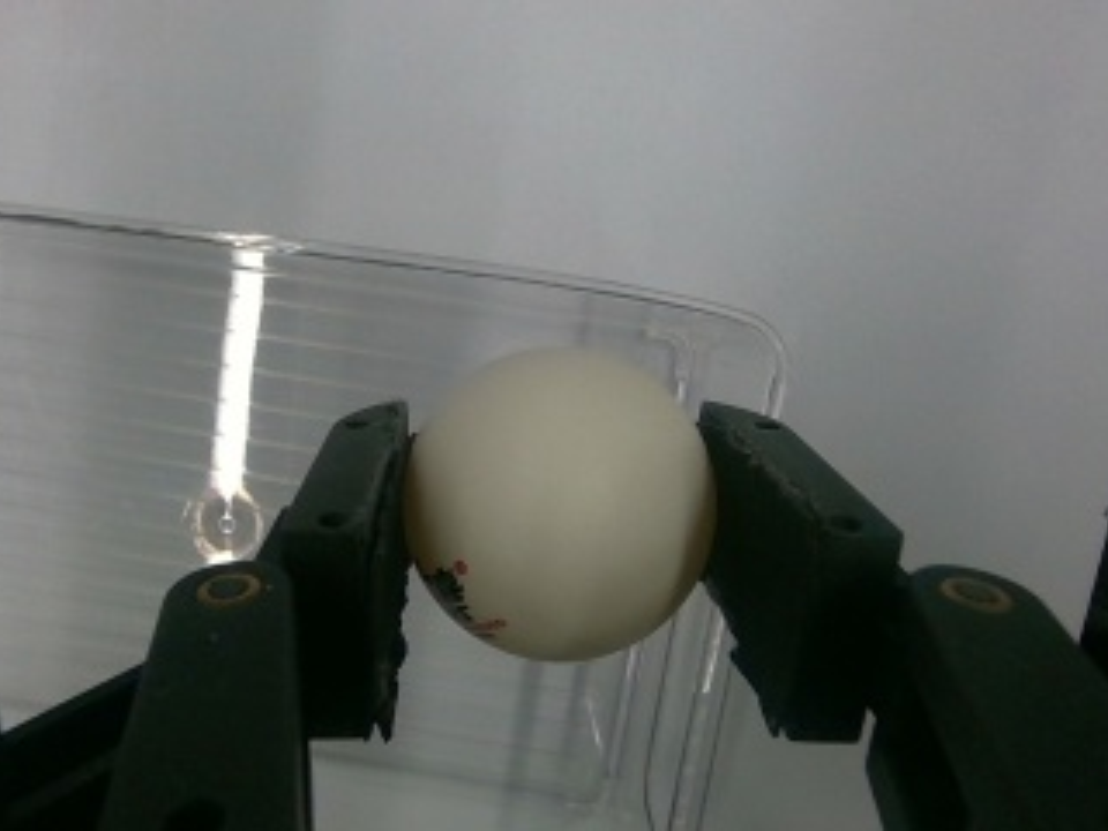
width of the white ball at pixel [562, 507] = 34 millimetres
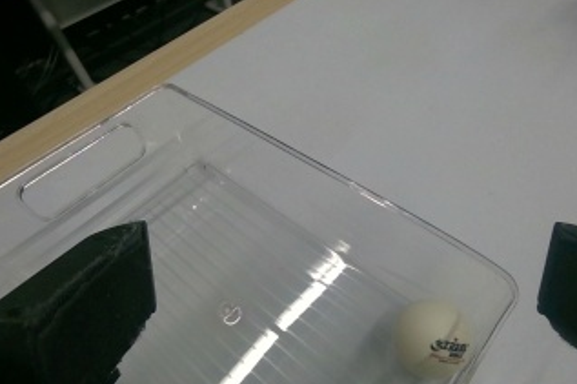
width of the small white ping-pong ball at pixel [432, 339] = 36 millimetres
